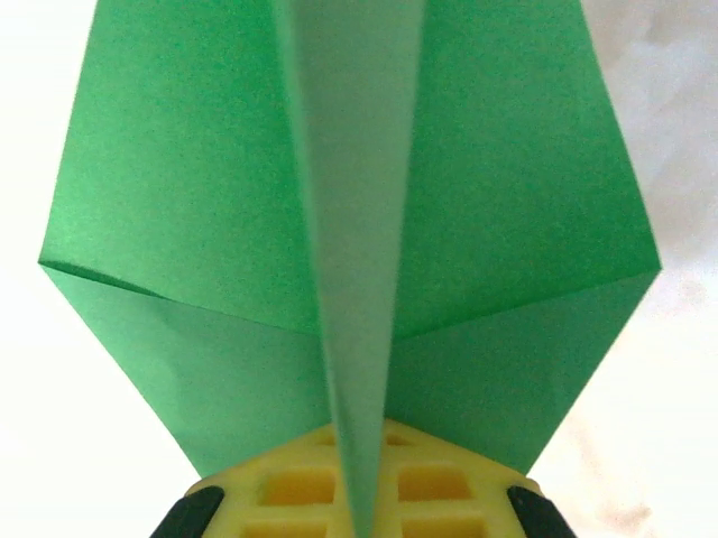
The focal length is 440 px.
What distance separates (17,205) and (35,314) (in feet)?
0.114

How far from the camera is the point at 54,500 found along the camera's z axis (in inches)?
6.09

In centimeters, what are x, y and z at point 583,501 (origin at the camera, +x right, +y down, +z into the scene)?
(6.5, 6.6, 12.6)

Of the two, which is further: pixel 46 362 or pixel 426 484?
pixel 46 362

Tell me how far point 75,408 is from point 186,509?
0.113 metres

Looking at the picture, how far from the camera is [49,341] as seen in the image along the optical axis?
14.2 centimetres

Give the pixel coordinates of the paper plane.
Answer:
(224,203)

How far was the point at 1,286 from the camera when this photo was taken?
0.141 metres

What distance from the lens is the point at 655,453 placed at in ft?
0.396

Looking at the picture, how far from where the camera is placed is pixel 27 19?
0.402 feet

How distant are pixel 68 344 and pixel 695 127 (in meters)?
0.187

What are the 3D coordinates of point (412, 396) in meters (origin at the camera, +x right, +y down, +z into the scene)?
(0.010, 0.022, 0.079)

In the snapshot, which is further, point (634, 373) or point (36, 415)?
point (36, 415)

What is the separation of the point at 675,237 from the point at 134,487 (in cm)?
18.0

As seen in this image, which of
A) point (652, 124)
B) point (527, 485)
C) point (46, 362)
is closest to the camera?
point (527, 485)

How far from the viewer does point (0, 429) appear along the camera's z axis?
0.499 feet

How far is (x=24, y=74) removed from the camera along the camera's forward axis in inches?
4.96

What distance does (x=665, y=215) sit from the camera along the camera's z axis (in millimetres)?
109
